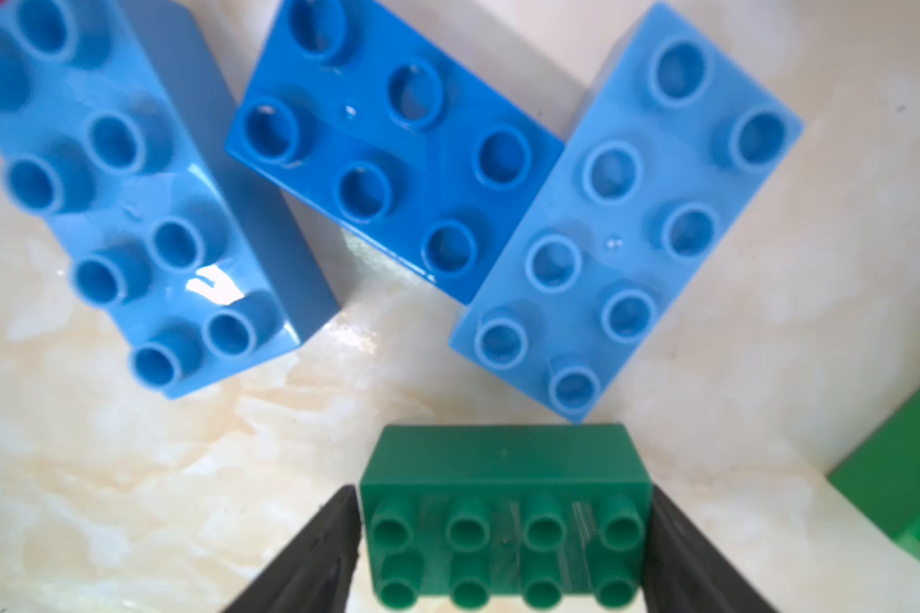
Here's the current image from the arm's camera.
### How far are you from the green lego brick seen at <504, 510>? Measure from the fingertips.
18mm

